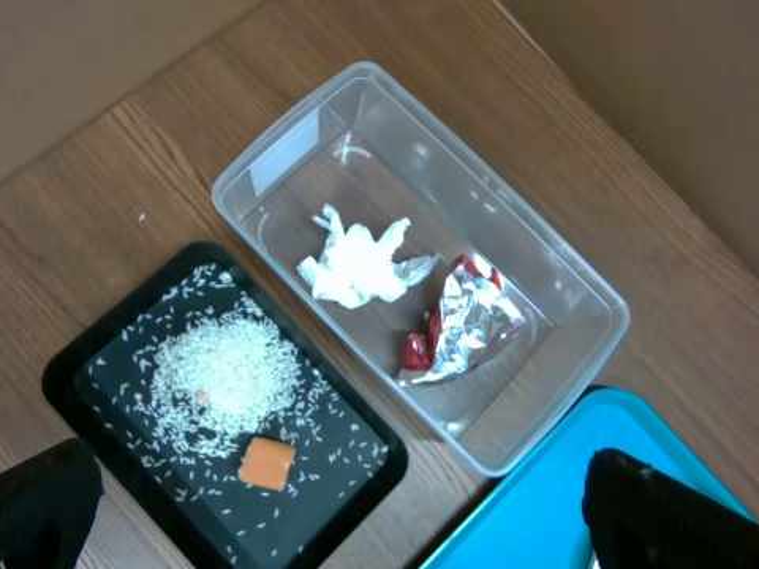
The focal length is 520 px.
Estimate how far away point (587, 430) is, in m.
0.489
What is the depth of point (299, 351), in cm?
47.5
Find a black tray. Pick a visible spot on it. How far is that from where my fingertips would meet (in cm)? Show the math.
Where the fingertips would meet: pixel (337, 467), depth ≈ 9.5 cm
Black tray: pixel (307, 516), depth ≈ 44.9 cm
Ahead = object depth - fingertip depth = 44.9 - 9.5 = 35.4 cm
Right of the fingertips ≈ -3.0 cm
Down from the fingertips ≈ 16.8 cm
Distance = sqrt(ahead^2 + right^2 + down^2) = sqrt(35.4^2 + (-3.0)^2 + 16.8^2) = 39.3 cm
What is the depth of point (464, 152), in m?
0.432
